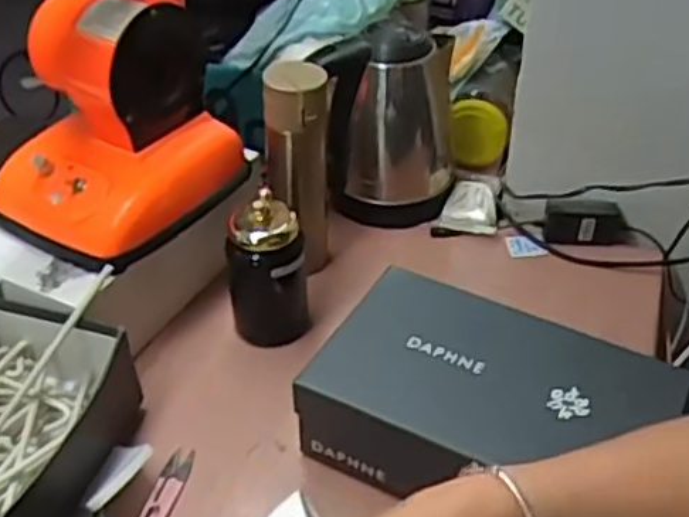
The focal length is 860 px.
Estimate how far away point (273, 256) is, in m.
0.838
